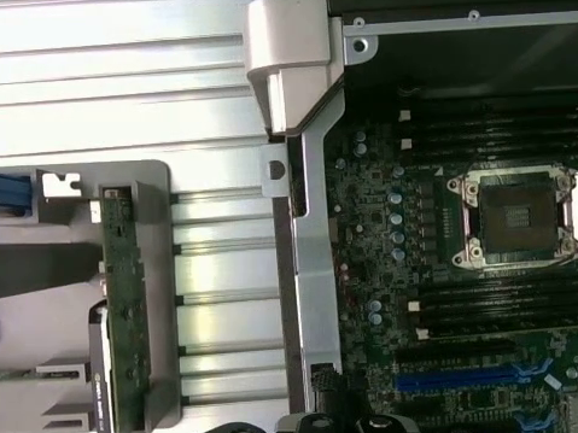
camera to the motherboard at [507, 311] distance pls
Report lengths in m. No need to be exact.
0.34 m
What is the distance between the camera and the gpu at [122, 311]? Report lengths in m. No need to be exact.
0.31 m
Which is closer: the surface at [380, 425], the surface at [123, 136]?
the surface at [380, 425]
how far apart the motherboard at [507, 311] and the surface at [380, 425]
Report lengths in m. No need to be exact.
0.28 m
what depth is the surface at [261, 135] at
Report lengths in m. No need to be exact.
0.37 m
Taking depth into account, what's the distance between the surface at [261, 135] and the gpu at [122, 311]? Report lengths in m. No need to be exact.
0.16 m
